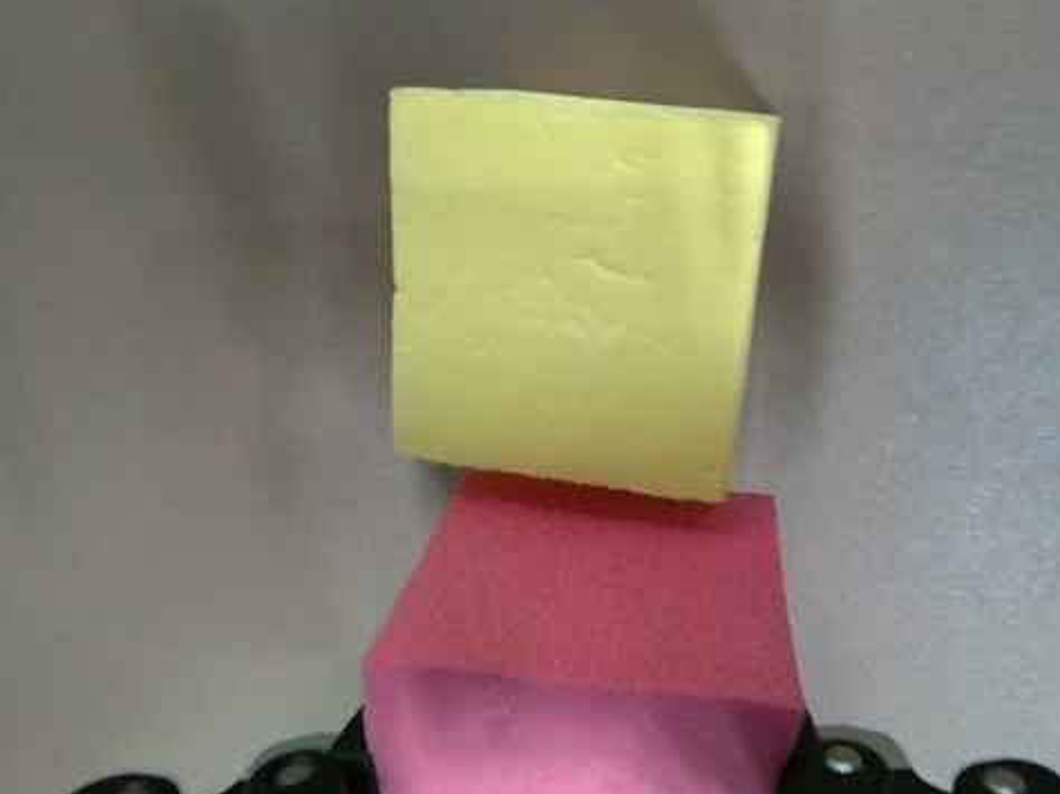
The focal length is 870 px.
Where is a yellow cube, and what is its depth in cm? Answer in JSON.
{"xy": [578, 238], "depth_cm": 13.7}
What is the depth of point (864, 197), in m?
0.184
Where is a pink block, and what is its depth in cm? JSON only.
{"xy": [587, 696], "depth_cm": 12.0}
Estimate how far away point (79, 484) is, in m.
0.238
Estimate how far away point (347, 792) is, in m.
0.112
